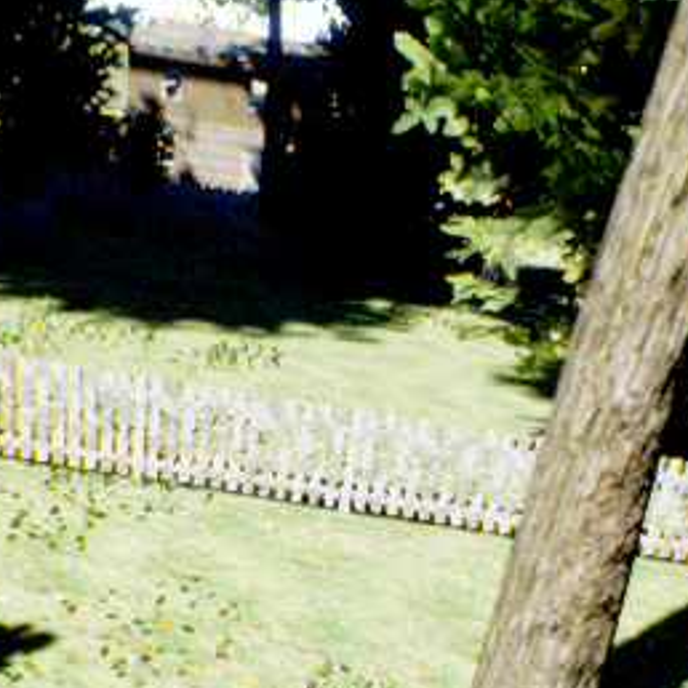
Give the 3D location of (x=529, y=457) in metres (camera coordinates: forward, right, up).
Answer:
(9.76, 2.14, -1.35)

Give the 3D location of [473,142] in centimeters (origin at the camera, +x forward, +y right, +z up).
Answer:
(1333, 192, 284)

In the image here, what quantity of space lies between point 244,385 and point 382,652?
7.96 m

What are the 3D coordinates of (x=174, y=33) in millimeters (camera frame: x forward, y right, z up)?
(57158, -10464, 18605)

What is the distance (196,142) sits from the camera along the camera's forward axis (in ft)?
173

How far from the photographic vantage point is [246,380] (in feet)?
49.3

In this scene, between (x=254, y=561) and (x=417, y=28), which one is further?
(x=417, y=28)

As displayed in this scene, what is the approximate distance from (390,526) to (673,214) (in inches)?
234

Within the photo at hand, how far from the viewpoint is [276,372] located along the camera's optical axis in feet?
51.8

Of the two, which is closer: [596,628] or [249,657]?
[596,628]

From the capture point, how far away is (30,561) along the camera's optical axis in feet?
26.1

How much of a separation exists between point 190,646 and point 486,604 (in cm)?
311

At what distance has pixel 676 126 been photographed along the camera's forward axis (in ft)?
15.7

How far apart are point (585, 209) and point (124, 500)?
6.23 metres

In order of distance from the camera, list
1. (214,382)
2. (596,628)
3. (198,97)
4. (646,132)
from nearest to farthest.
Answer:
(646,132) < (596,628) < (214,382) < (198,97)

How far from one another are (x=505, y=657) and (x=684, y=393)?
25.6 ft

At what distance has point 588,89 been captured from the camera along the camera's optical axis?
38.0ft

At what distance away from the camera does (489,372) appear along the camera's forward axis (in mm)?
18166

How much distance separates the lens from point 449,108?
14155 mm

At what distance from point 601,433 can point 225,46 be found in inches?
2114

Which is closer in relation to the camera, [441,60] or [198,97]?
[441,60]

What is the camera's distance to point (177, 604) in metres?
7.57

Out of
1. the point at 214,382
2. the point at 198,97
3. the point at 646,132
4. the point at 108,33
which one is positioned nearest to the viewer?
the point at 646,132
